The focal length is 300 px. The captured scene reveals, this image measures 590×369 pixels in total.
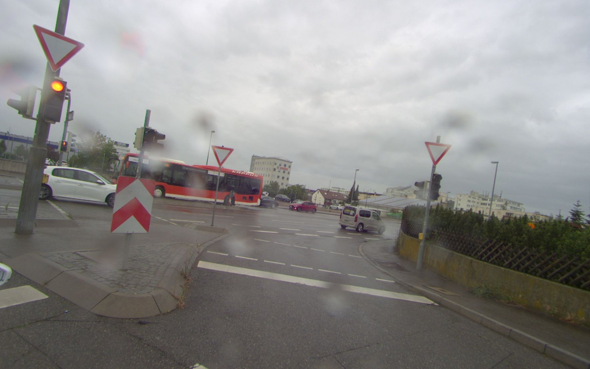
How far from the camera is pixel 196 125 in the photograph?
1092 cm

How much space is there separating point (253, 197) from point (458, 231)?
20989mm

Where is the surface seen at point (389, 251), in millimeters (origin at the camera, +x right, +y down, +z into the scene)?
(4282, 2620, 13989)

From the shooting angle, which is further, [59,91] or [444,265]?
[444,265]

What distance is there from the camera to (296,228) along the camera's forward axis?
18.0 metres

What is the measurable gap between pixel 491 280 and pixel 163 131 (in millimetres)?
7796

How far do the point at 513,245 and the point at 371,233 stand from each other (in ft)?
53.3

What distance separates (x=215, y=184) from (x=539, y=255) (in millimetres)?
25013

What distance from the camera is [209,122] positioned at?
1101 cm

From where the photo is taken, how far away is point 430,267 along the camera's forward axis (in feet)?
32.9

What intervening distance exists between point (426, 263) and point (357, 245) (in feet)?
16.5

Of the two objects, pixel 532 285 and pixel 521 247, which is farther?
pixel 521 247

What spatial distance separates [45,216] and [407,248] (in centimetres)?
1189

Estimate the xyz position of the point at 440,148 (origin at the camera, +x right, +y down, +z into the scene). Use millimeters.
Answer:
(4660, -1357, 9807)

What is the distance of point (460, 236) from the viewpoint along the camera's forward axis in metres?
8.90

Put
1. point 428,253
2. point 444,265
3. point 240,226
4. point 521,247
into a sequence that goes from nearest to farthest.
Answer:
point 521,247 → point 444,265 → point 428,253 → point 240,226

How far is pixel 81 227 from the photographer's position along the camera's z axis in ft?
26.1

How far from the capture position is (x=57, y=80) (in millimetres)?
6027

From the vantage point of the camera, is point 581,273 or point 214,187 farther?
point 214,187

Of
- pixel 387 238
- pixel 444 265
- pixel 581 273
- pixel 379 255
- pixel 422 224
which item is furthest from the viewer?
pixel 387 238

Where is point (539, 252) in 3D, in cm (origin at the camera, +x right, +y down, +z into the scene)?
(528, 124, 658)

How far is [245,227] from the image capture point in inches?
553

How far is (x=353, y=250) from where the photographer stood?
41.8 feet
